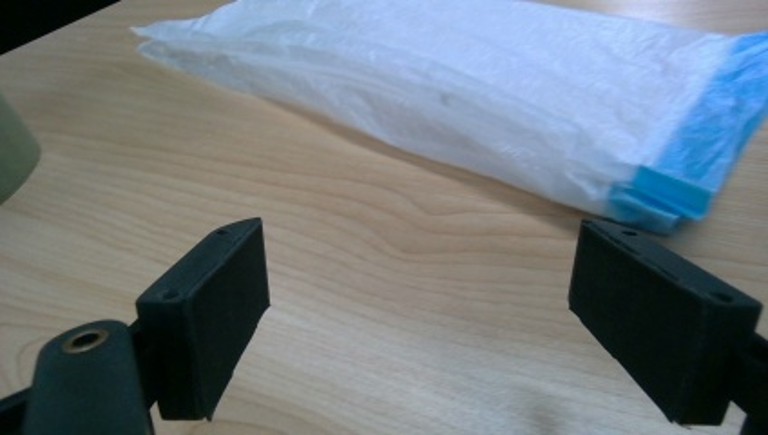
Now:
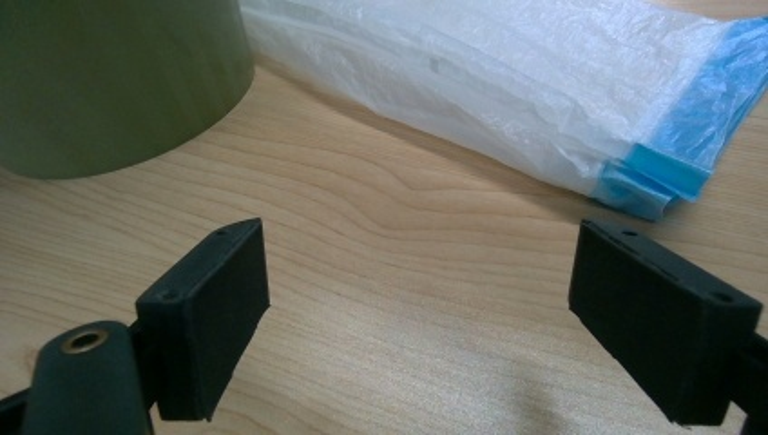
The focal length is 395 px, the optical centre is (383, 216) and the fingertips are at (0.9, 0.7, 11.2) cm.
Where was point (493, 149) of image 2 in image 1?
[506, 175]
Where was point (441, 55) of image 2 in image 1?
[450, 90]
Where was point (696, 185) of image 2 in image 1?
[702, 203]
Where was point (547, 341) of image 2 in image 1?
[563, 357]
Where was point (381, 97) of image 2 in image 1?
[398, 132]
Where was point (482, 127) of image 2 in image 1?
[494, 156]
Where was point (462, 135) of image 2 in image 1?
[476, 163]
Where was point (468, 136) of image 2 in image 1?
[481, 164]
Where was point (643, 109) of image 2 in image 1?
[651, 127]
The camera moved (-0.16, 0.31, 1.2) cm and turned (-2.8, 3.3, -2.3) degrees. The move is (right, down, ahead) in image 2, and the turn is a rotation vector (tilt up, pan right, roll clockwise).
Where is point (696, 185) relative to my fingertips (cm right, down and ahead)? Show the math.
Match in image 1: (702, 203)
Lens distortion: small
Without the rotation = (702, 203) rotated by (2.8, -3.3, 2.3) degrees = (667, 196)
Parallax in x = 667 - 696 = -29 px
Pixels from centre = 667 - 383 = 284 px
Depth = (focal length * move right - pixels from centre * move ahead) / parallax = (395 * (-0.16) - 284 * 1.2) / (-29) = (-63.2 - 340.8) / (-29) = -404 / (-29) = 13.9 cm
Right of the camera = (x - centre x) * depth / focal length = (696 - 383) * 13.9 / 395 = 11.0 cm
Down from the camera = (y - centre y) * depth / focal length = (185 - 216) * 13.9 / 395 = -1.1 cm
Offset = (right, down, depth) - fingertips = (11.0, -1.1, 13.9) - (0.9, 0.7, 11.2) = (10.1, -1.8, 2.7) cm
If I closed now, would that point be between the fingertips? no
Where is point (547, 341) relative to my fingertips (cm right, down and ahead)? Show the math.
Match in image 1: (563, 357)
Lens distortion: small
Without the rotation = (563, 357) rotated by (2.8, -3.3, 2.3) degrees = (528, 339)
Parallax in x = 528 - 547 = -19 px
Pixels from centre = 528 - 383 = 145 px
Depth = (focal length * move right - pixels from centre * move ahead) / parallax = (395 * (-0.16) - 145 * 1.2) / (-19) = (-63.2 - 174) / (-19) = -237.2 / (-19) = 12.5 cm
Right of the camera = (x - centre x) * depth / focal length = (547 - 383) * 12.5 / 395 = 5.2 cm
Down from the camera = (y - centre y) * depth / focal length = (341 - 216) * 12.5 / 395 = 4.0 cm
Offset = (right, down, depth) - fingertips = (5.2, 4.0, 12.5) - (0.9, 0.7, 11.2) = (4.3, 3.3, 1.3) cm
If I closed now, would that point be between the fingertips? no
